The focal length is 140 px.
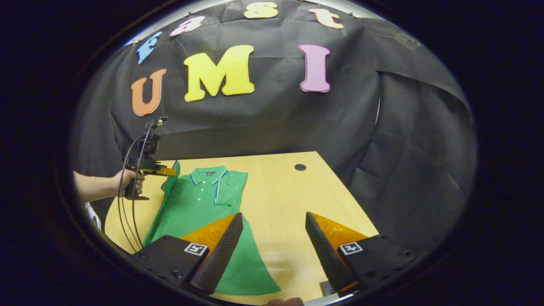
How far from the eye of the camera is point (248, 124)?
63.1 cm

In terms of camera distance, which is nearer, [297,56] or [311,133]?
[297,56]

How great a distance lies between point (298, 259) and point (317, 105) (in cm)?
69.3

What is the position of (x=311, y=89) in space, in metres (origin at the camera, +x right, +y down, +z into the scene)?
(0.181, -0.360, 0.553)

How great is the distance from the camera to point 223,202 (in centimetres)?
40.9

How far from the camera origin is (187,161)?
662 mm

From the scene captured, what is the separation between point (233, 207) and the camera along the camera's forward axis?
0.394 m

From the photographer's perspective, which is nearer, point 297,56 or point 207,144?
point 297,56

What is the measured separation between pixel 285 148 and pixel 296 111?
23.5cm

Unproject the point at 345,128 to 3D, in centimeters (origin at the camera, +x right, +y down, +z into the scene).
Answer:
(40.7, -17.7, 67.2)

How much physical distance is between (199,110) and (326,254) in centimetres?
71.1

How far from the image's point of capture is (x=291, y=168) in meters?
0.614

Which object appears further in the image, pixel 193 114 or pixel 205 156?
pixel 205 156

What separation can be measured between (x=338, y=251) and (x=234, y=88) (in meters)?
0.668

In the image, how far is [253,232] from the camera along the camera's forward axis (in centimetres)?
32.0

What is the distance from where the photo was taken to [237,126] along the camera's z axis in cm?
63.1

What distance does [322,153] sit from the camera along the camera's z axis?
2.498ft

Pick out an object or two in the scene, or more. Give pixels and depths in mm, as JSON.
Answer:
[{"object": "green polo shirt", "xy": [200, 204], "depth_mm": 394}, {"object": "wooden table", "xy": [280, 186], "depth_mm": 504}]
